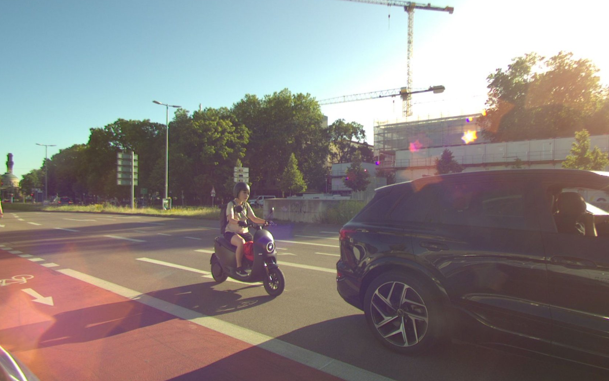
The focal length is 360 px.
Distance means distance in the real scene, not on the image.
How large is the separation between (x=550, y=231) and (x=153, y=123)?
8628 centimetres

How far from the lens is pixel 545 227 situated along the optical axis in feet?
8.89

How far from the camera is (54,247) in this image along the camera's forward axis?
11104mm

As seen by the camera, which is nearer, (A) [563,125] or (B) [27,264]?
(B) [27,264]

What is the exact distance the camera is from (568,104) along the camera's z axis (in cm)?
4943

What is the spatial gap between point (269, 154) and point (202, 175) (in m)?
16.5

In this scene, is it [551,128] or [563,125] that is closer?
[551,128]

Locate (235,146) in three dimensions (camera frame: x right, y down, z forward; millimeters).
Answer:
(-12526, -7731, 65986)

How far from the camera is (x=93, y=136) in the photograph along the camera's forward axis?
8021 cm

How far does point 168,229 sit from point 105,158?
242ft

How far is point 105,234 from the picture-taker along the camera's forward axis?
1482 centimetres

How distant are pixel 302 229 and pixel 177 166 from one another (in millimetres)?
49817

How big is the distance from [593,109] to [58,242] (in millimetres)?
62684

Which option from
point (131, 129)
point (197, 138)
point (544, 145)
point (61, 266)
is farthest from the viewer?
point (131, 129)

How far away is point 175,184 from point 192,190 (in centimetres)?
453

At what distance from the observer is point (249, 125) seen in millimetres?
71239

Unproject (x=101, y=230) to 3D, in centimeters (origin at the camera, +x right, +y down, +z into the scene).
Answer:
(-920, 177, 1656)

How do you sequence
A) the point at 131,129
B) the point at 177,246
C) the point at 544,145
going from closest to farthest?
the point at 177,246
the point at 544,145
the point at 131,129

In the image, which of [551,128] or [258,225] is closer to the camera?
[258,225]

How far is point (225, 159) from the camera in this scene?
63.2m

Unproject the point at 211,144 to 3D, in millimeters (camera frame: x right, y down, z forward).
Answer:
(-16468, -7888, 64750)

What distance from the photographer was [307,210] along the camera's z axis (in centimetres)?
1691

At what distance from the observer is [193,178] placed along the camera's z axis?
67.0 m
